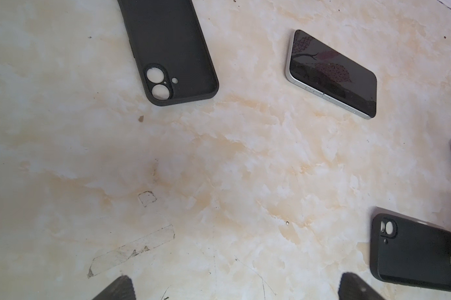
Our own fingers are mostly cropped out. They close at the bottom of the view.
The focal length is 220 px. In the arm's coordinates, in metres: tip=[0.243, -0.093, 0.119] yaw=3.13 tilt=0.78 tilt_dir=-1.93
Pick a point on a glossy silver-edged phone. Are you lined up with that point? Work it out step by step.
Glossy silver-edged phone: at (332, 75)
Going straight down, the gripper lands at: (193, 258)
Gap right in the image: about 0.171 m
Gap up in the image: about 0.203 m
Image right, in the arm's axes = (cos(yaw), sin(yaw)) = (cos(3.13), sin(3.13)) = (-1.000, 0.012)
Image up, in the arm's axes = (-sin(yaw), cos(yaw)) = (-0.012, -1.000)
Move = gap right * image right + gap up * image up = 0.171 * (-1.000, 0.012) + 0.203 * (-0.012, -1.000) = (-0.173, -0.201) m
New position = tip + move = (0.243, -0.093) + (-0.173, -0.201) = (0.070, -0.294) m
Distance to move = sqrt((-0.173)^2 + (-0.201)^2) = 0.265 m
Lined up (within 0.02 m)? 0.265 >= 0.02, so no
